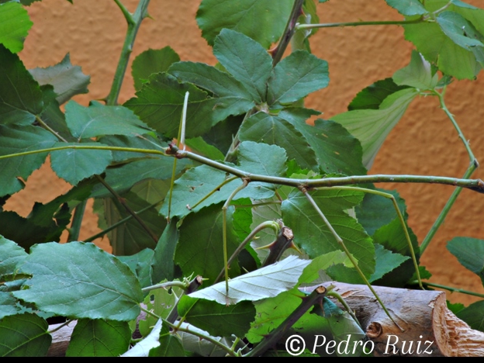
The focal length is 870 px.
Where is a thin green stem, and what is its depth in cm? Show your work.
Location: (457, 190)
Endpoints: (420, 278), (446, 86)
Size in the image = sqrt((446 - 420)^2 + (278 - 86)^2) = 194 px
Real size: about 8.7 cm
Distance = focal length * real size / size in the image = 870 * 8.7 / 194 = 39.0 cm
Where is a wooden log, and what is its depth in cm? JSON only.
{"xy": [413, 322], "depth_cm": 26.6}
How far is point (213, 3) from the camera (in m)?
0.38
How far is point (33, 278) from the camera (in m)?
0.26
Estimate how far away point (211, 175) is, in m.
0.30
